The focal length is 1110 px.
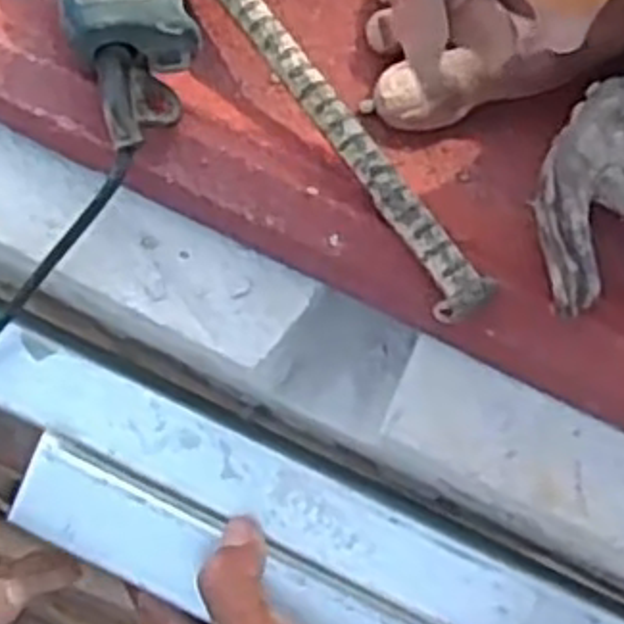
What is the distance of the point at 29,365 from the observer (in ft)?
1.542

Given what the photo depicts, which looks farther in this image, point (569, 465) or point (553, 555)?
point (553, 555)

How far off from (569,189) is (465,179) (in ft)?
0.180

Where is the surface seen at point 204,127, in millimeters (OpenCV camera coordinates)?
(-41, -71, 422)

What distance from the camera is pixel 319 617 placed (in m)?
0.462

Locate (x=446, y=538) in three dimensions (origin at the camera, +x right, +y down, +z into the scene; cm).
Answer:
(5.4, 9.3, 47.1)

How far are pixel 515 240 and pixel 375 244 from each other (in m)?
0.060

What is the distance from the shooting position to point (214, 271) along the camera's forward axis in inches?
17.16

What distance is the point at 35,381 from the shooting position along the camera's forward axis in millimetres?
470

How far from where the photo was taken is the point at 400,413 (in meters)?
0.434

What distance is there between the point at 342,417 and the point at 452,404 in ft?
0.183

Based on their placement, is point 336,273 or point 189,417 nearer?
point 336,273

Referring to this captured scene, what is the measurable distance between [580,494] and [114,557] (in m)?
0.184

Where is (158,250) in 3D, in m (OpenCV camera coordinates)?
(-0.061, -0.024, 0.434)

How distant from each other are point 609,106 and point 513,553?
0.602 feet

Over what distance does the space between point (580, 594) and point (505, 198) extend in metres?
0.163

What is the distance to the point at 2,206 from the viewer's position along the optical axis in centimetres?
43.3

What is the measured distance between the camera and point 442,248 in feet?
1.331

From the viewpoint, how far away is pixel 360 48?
463 millimetres

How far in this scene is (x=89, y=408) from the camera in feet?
1.537
